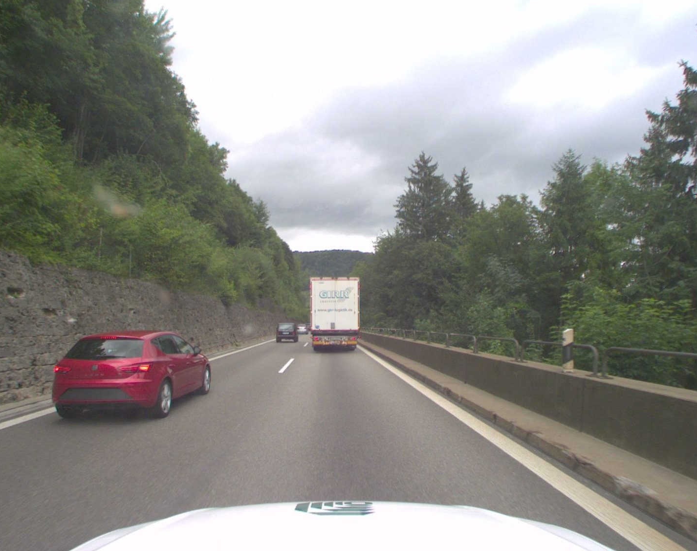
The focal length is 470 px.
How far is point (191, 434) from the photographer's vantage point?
6222 millimetres

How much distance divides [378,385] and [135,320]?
356 inches

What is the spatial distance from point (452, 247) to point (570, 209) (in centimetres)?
2218

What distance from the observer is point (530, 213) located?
30948 mm

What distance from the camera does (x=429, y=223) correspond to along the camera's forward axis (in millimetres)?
52791

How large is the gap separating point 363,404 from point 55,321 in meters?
7.70

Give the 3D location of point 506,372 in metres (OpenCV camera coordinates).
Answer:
(2.88, 1.79, 8.72)

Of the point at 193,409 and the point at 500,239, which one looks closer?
the point at 193,409

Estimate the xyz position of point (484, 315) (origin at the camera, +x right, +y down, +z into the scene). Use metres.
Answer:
(7.14, 2.14, 25.27)

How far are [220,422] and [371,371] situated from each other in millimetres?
8218

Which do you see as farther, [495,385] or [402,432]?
[495,385]

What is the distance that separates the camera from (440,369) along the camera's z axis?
44.0 feet

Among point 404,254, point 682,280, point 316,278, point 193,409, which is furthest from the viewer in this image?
point 404,254

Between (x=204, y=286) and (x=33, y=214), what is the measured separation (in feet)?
51.0

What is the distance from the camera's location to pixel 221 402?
893 cm

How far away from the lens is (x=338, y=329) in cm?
2383

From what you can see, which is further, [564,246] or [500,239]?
[500,239]

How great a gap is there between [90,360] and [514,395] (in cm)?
677

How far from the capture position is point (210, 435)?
245 inches

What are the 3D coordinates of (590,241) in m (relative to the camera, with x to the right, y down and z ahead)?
(12.55, -1.66, 25.58)

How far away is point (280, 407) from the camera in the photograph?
333 inches

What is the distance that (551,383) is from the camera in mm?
7007

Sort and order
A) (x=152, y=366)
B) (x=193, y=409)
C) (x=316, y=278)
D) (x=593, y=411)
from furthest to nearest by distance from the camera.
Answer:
(x=316, y=278)
(x=193, y=409)
(x=152, y=366)
(x=593, y=411)
